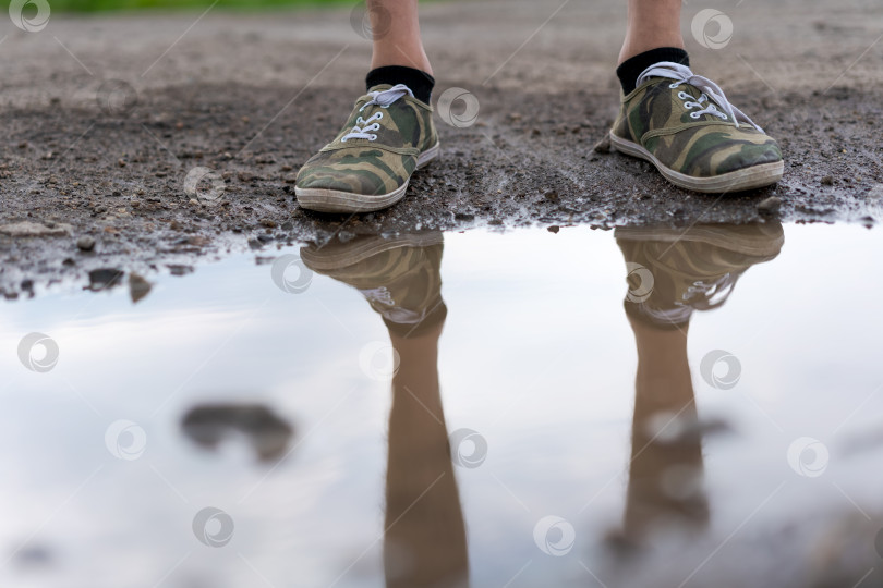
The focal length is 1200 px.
**check: width of the camouflage sneaker seen at x=693, y=133 < 0.17 m?**
yes

**What's the as-the-crow-flies distance from the rock in puddle seen at x=239, y=423 to the camouflage sneaker seen at x=693, y=133? A rough figure will do. Use a full sentence.**
The real-world distance between the rock in puddle seen at x=239, y=423 and the camouflage sneaker seen at x=693, y=133 is approximately 0.6 m.

